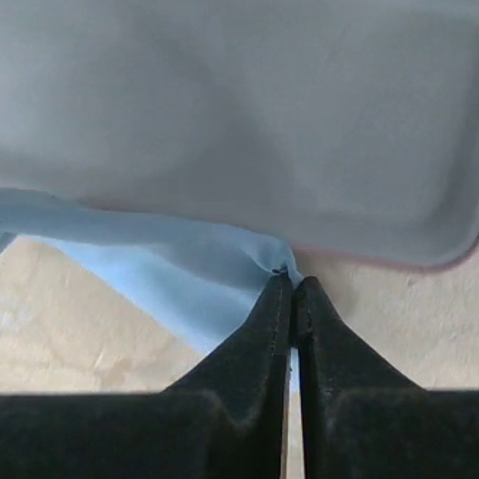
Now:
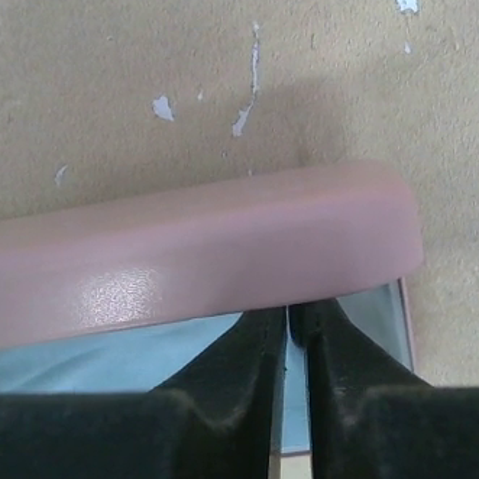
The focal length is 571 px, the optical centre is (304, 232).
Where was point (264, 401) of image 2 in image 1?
on the gripper
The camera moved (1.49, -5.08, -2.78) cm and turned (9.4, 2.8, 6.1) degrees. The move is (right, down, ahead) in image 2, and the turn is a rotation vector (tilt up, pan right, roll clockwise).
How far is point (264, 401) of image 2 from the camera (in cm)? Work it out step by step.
Match in image 1: it moves with the camera, so can't triangulate
Depth ≈ 8.8 cm
